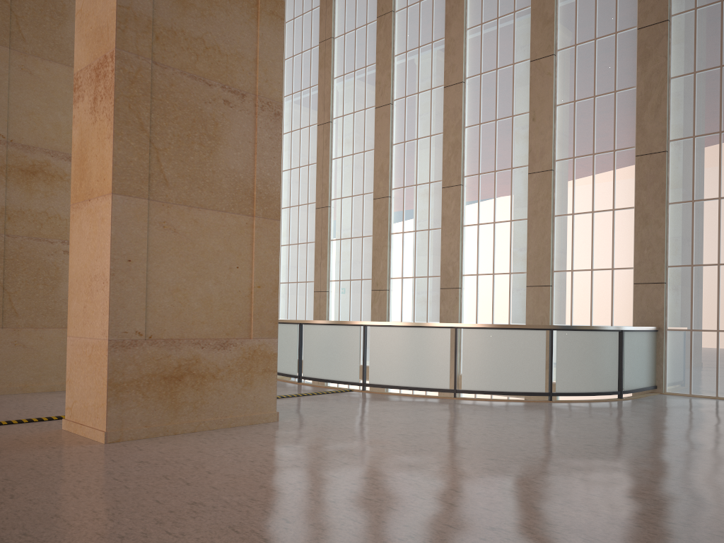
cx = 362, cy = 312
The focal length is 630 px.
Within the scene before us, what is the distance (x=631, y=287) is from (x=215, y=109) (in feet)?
40.9

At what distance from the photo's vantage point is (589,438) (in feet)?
32.4

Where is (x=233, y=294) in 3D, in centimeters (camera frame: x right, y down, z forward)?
(-212, -30, 1034)

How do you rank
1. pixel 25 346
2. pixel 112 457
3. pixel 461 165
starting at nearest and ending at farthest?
pixel 112 457 → pixel 25 346 → pixel 461 165

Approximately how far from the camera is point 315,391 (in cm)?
1562

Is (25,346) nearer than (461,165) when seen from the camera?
Yes

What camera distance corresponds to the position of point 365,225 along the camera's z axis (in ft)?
80.3

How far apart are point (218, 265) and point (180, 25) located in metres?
3.72

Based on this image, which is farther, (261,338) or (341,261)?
(341,261)

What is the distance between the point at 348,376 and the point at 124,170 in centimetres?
857

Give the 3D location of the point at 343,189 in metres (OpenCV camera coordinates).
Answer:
(-0.73, -5.00, 25.36)

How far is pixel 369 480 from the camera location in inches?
278

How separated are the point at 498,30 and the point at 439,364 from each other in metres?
12.1

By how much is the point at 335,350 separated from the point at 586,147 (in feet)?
31.2

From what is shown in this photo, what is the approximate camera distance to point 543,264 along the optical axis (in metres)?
19.0

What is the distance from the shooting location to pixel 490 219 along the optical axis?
2052 centimetres

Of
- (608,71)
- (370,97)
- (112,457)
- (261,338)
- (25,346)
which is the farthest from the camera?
(370,97)

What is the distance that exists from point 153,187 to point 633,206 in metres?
13.3

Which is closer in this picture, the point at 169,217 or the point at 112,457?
the point at 112,457

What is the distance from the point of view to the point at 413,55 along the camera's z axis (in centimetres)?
2294

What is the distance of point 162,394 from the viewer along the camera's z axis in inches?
370

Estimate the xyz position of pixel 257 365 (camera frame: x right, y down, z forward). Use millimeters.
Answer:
(-1778, 910, 10667)

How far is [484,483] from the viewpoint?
7.02 m
